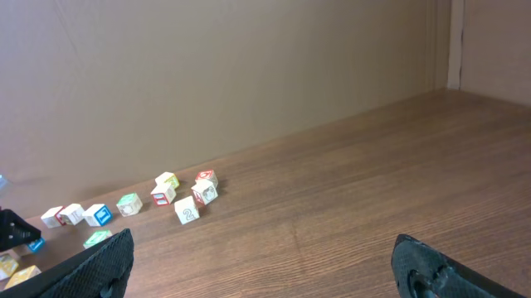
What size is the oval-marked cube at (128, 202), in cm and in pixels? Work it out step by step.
Real span ≈ 4.0 cm
Endpoints: (125, 195), (134, 214)
Apparent span = √((134 − 125)² + (214 − 195)²) = 21 px
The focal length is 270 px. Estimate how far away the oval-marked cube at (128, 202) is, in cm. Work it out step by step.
Depth = focal length × real span / apparent span = 270 × 4.0 / 21 = 51.4 cm
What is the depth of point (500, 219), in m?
0.291
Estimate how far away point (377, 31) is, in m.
0.577
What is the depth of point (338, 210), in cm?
37.2
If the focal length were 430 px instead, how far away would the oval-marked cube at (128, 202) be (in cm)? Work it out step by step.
Depth = focal length × real span / apparent span = 430 × 4.0 / 21 = 81.9 cm
